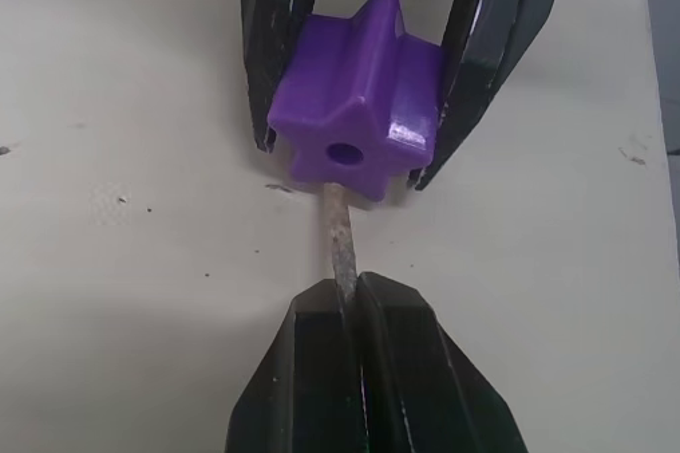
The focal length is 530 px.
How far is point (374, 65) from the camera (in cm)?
9.4
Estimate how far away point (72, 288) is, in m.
0.10
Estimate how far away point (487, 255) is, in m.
0.12
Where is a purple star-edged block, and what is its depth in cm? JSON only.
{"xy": [359, 98], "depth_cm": 9.1}
